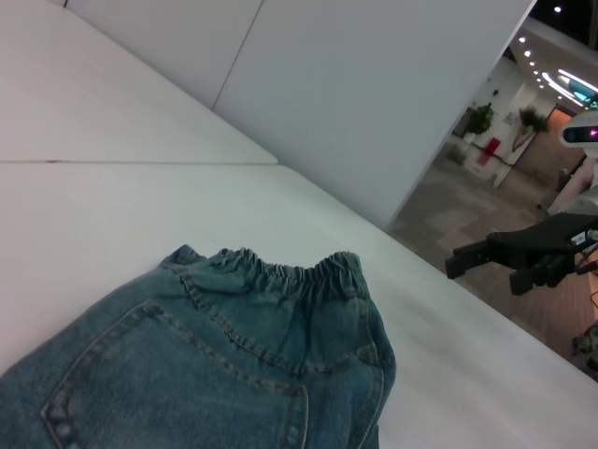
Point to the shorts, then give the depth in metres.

column 215, row 365, 0.355 m

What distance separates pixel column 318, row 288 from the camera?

0.439 m.

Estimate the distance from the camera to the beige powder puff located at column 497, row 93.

Not found.

